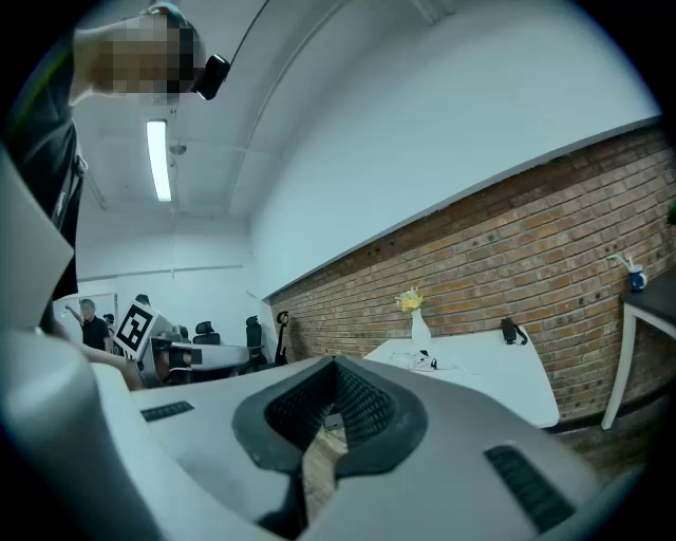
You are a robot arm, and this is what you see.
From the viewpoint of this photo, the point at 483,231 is 0.61m away.
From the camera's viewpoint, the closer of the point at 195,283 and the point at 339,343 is the point at 339,343.
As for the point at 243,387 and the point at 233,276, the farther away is the point at 233,276.
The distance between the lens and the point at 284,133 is 1.45m.
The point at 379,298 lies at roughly 1.08m from the camera.
